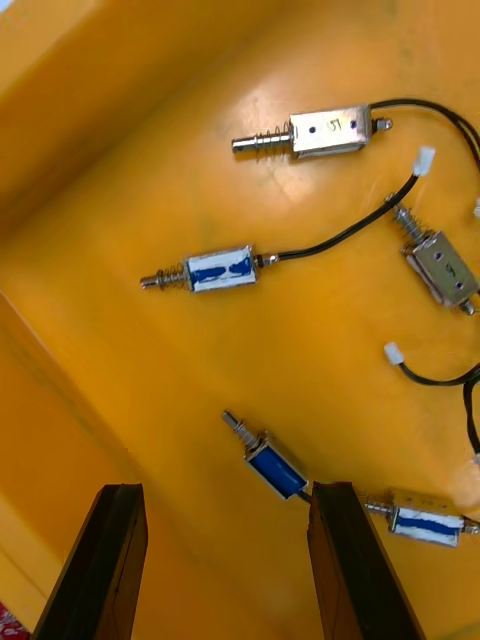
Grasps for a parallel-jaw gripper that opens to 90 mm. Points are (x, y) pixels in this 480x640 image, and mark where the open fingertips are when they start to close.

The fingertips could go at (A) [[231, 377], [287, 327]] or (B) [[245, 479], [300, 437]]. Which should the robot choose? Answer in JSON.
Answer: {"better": "B", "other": "misses"}

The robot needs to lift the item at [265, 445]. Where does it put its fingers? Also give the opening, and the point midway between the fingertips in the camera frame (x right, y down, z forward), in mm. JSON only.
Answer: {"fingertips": [[232, 468], [292, 424]], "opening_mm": 38, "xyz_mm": [15, 66, 190]}

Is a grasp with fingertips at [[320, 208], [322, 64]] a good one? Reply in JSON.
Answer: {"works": true}

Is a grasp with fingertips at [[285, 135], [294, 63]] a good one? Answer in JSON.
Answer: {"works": false, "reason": "finger_hits_object"}

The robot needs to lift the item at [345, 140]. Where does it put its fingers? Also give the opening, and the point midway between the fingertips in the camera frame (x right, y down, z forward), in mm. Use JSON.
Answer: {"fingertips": [[306, 91], [311, 185]], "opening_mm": 36, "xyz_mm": [32, -70, 159]}

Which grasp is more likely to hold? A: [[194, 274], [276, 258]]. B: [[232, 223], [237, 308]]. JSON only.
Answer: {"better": "B", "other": "too_narrow"}

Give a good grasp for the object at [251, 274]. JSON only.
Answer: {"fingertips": [[201, 226], [217, 311]]}

